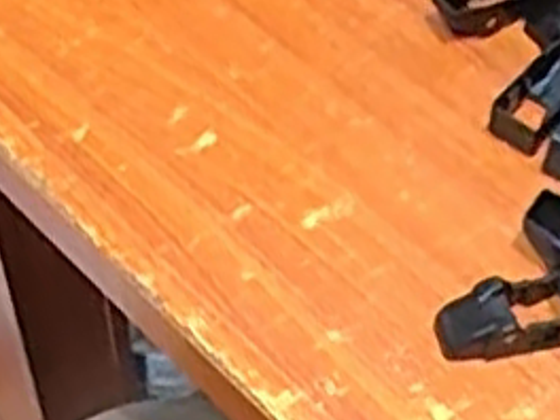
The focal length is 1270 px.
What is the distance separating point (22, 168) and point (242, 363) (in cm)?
12.2

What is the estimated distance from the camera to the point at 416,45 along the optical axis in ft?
1.753

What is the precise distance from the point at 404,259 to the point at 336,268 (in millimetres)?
26

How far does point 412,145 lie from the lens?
50.4 cm

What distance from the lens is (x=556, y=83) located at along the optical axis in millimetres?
513

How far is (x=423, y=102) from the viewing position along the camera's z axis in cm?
51.6

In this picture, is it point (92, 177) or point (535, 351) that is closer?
point (535, 351)

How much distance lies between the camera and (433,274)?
0.464 meters

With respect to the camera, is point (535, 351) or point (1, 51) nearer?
point (535, 351)

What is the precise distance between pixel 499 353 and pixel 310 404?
6.8 cm

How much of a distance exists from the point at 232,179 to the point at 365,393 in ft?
0.338

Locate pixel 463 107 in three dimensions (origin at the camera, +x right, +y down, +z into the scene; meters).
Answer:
(0.075, -0.042, 0.514)

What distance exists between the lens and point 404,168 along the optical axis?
1.625ft

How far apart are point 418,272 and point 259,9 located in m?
0.149

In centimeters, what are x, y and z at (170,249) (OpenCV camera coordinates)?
(-4.0, 1.4, 46.2)

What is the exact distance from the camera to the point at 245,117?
506 millimetres

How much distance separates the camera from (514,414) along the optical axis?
0.427 metres

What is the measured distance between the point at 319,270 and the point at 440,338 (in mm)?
51

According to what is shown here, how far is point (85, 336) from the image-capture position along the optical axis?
0.790m

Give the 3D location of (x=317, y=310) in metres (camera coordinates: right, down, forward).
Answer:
(0.013, 0.036, 0.452)
